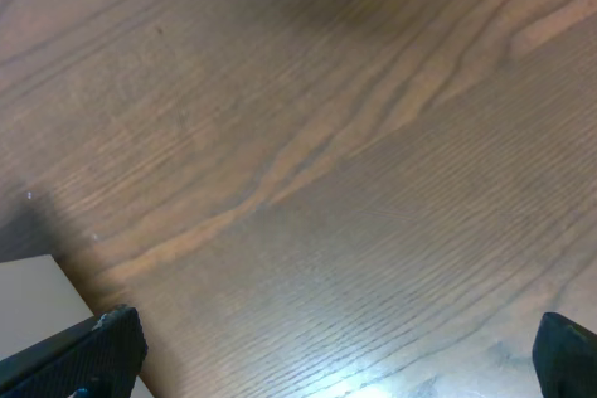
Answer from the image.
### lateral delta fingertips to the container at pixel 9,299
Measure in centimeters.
left by 23.3cm

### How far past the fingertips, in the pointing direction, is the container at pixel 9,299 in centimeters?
15.9cm

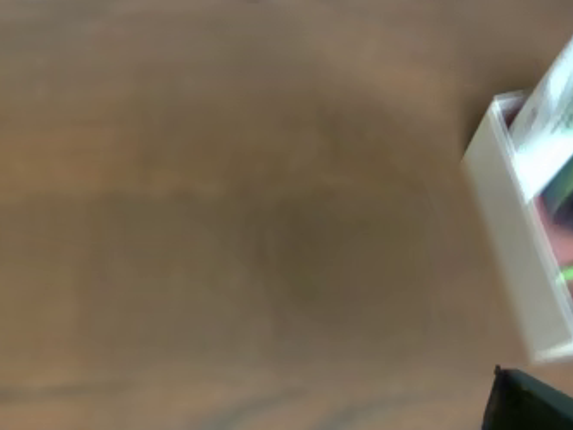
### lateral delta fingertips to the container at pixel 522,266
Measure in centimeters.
right by 24.4cm

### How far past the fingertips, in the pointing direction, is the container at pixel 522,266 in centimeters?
29.5cm

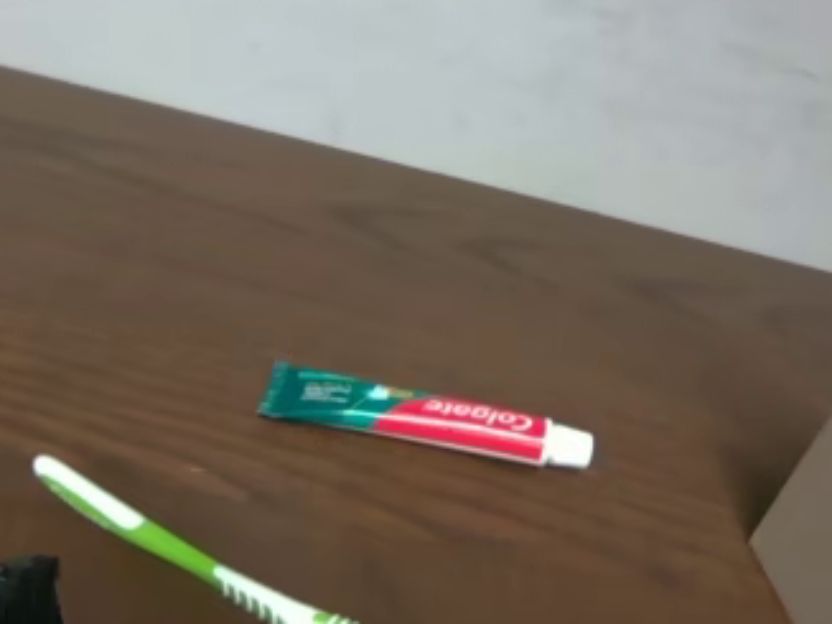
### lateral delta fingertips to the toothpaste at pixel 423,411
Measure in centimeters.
left by 0.8cm

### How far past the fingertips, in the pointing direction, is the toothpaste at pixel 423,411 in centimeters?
23.6cm

